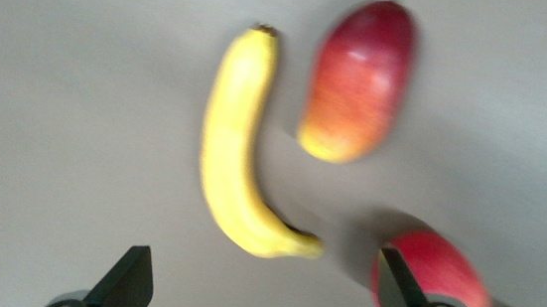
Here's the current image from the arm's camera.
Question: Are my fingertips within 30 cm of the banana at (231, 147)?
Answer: Yes.

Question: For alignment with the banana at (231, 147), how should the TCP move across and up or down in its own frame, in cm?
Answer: 3.3 cm left and 3.2 cm up.

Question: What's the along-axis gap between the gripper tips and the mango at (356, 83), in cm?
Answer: 9.4 cm.

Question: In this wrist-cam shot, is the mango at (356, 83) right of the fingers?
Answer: Yes.

